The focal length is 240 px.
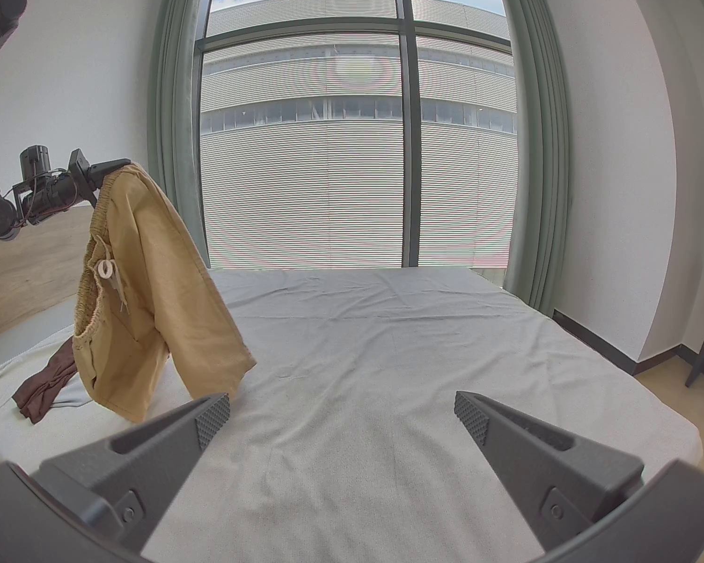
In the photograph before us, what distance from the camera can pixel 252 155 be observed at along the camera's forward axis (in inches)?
54.55

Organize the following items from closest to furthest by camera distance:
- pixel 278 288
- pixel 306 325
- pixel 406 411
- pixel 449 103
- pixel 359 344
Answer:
pixel 406 411, pixel 359 344, pixel 306 325, pixel 278 288, pixel 449 103

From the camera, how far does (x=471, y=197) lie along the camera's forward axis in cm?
141.8

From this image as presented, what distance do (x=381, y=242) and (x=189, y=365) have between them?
1.39 metres

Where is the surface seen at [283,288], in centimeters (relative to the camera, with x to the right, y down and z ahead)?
(-31.8, 3.3, 110.7)

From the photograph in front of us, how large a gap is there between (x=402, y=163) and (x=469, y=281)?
0.85 metres

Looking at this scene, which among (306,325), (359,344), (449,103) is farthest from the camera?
(449,103)

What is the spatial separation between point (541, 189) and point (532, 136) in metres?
0.34

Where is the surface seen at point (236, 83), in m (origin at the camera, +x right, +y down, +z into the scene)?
(-0.775, -1.341, 1.237)

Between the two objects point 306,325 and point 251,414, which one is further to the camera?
point 306,325

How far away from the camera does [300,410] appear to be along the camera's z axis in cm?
44.2

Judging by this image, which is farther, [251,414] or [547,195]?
[547,195]

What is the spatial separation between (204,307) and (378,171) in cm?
137.8

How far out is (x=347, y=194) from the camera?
149.1cm

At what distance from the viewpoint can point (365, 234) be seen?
5.142 ft

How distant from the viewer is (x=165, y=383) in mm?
467

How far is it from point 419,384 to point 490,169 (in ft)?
4.86

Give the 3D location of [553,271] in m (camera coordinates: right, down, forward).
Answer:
(1.366, -0.057, 1.368)

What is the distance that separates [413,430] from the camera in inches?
15.23

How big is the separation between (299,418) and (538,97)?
80.71 inches

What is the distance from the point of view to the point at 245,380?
515 mm

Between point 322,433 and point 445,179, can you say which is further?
point 445,179

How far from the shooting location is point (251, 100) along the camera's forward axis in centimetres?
128.2
